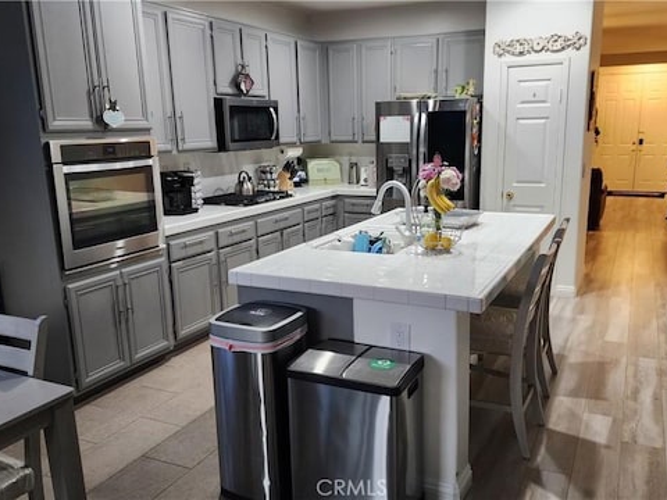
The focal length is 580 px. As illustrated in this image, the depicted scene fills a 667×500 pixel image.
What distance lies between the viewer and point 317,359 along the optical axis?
2.11 metres

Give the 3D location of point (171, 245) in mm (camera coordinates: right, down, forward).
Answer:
(-997, -30, 3621)

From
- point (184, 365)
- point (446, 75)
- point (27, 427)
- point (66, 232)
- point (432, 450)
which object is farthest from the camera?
point (446, 75)

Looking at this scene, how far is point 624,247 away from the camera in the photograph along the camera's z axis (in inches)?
257

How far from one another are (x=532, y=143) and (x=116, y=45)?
318 centimetres

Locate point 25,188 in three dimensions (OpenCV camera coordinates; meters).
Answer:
(-1.51, -0.30, 2.92)

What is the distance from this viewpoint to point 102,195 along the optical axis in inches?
123

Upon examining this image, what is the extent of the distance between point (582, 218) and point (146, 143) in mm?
3501

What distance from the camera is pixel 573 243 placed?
185 inches

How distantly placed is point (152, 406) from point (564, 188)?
3.48 metres

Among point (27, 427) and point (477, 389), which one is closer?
point (27, 427)

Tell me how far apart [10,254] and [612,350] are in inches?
141

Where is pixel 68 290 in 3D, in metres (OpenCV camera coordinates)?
(-1.33, 0.21, 2.98)

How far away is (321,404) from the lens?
6.66ft

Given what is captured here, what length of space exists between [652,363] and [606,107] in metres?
8.96

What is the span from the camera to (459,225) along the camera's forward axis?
10.6 ft

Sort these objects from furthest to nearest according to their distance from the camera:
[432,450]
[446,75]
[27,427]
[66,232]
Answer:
[446,75], [66,232], [432,450], [27,427]

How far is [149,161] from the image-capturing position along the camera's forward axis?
3.36 meters

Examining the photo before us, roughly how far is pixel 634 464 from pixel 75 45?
327 centimetres

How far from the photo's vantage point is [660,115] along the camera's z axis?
34.7 ft

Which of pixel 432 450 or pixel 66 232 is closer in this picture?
pixel 432 450

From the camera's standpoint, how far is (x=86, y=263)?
3046 mm

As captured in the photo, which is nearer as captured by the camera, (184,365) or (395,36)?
(184,365)
